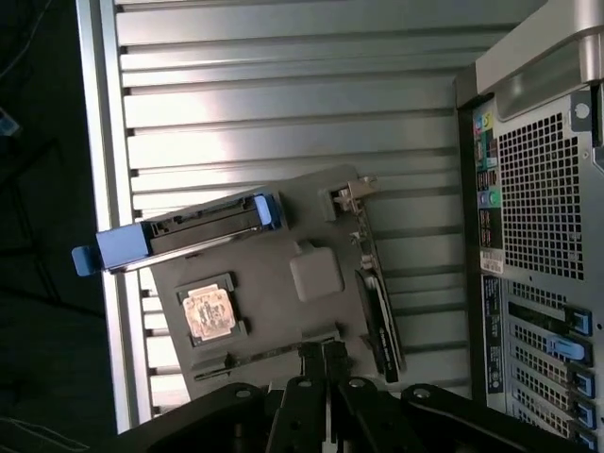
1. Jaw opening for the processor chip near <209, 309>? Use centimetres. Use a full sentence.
The processor chip near <209, 309> is approximately 4.4 cm in width.
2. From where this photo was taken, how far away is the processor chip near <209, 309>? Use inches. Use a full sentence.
The processor chip near <209, 309> lies at roughly 13.7 in from the camera.
